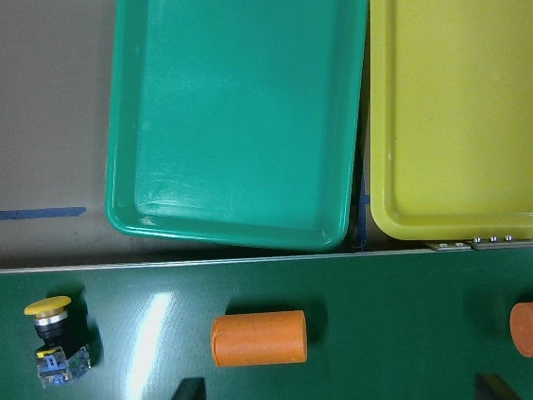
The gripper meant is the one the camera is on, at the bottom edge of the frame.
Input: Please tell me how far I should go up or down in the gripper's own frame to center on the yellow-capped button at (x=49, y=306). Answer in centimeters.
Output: Go 4.2 cm down.
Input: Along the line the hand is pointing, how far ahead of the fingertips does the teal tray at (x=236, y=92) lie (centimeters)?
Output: It's 32.4 cm.
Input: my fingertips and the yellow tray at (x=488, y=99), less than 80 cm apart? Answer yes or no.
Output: Yes.
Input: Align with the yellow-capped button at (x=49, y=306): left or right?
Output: Easy: left.
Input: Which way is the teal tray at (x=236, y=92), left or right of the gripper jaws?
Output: For the teal tray at (x=236, y=92), it's left.
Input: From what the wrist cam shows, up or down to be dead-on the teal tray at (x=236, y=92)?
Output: That's a move up.
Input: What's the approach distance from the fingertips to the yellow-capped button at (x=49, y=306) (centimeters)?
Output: Still 23.7 cm.
